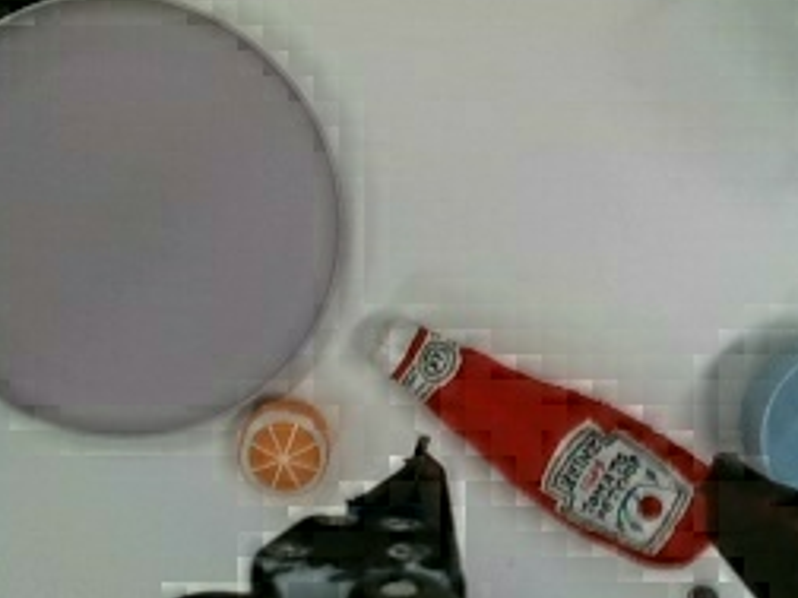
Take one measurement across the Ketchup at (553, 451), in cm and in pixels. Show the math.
Real span ≈ 6.2 cm
Opposite edges: (532, 494), (583, 392)
Span in pixels = √((583 − 532)² + (494 − 392)²) = 114 px
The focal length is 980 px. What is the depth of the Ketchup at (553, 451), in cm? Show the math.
Distance = focal length × real span / span in pixels = 980 × 6.2 / 114 = 53.3 cm
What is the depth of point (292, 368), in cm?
55.6
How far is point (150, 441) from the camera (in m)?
0.553
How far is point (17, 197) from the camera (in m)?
0.535
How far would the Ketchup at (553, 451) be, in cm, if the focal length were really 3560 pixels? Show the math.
Distance = focal length × real span / span in pixels = 3560 × 6.2 / 114 = 193.6 cm
